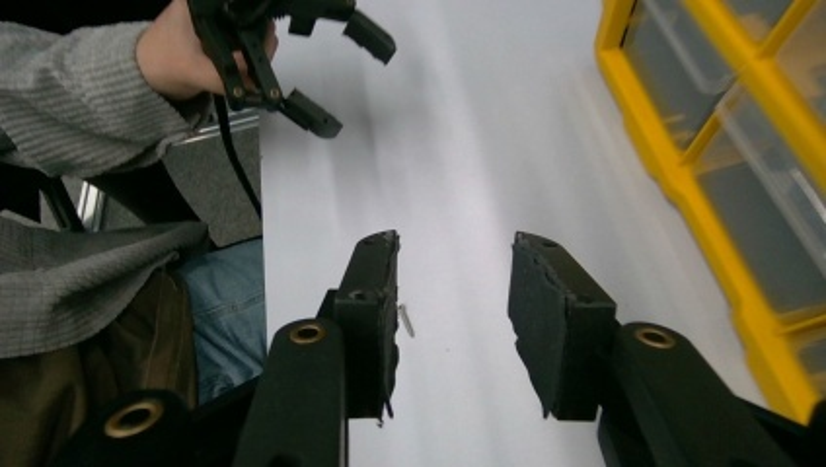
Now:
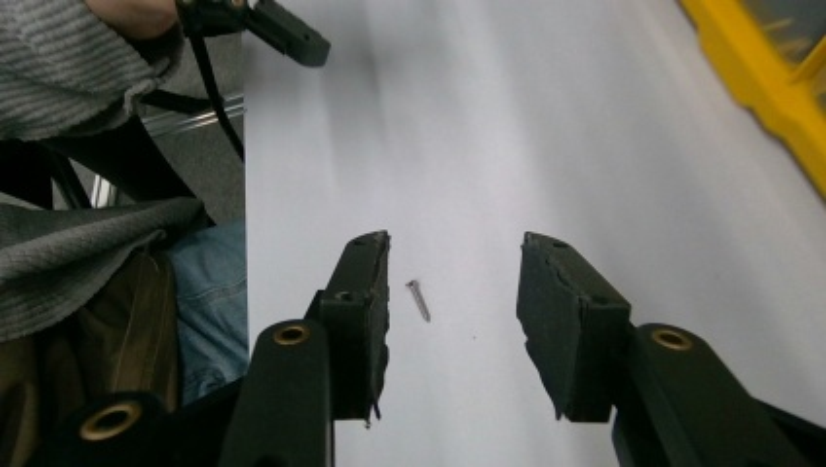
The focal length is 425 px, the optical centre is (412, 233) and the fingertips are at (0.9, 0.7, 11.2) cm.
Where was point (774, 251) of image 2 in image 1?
[667, 289]
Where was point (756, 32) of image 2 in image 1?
[659, 123]
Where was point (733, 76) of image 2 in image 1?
[645, 153]
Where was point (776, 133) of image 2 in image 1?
[672, 199]
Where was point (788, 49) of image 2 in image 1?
[678, 139]
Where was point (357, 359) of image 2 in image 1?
[370, 357]
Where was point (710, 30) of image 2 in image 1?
[629, 116]
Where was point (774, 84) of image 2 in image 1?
[669, 165]
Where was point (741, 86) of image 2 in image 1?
[649, 161]
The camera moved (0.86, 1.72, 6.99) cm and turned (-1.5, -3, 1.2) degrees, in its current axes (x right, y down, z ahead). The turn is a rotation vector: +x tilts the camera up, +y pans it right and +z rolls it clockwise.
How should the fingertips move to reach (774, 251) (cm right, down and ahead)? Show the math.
In image 1: (667, 289)
Lens distortion: small
Without the rotation = (667, 289) rotated by (1.5, 3, -1.2) degrees = (698, 274)
Shift in x = 698 - 774 = -76 px
Pixels from centre = 698 - 412 = 286 px
Depth = (focal length * move right - pixels from centre * move ahead) / shift = (425 * 0.86 - 286 * 6.99) / (-76) = (365.5 - 1999.14) / (-76) = -1633.64 / (-76) = 21.5 cm
Right of the camera: about 18.5 cm
Down from the camera: about 1.0 cm
Offset = (right, down, depth) - fingertips = (18.5, 1.0, 21.5) - (0.9, 0.7, 11.2) = (17.6, 0.3, 10.3) cm
Would the fingertips close on that exact spot? no
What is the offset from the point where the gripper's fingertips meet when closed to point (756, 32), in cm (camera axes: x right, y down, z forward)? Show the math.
In image 1: (659, 123)
Lens distortion: small
Without the rotation = (659, 123) rotated by (1.5, 3, -1.2) degrees = (689, 102)
Shift in y = 102 - 32 = 70 px
Pixels from centre = 102 - 233 = -131 px
Depth = (focal length * move down - pixels from centre * move ahead) / shift = (425 * 1.72 - (-131) * 6.99) / 70 = (731 - (-915.69)) / 70 = 1646.69 / 70 = 23.5 cm
Right of the camera: about 19.2 cm
Down from the camera: about -11.3 cm
Offset = (right, down, depth) - fingertips = (19.2, -11.3, 23.5) - (0.9, 0.7, 11.2) = (18.3, -12.0, 12.3) cm
Would the fingertips close on that exact spot? no
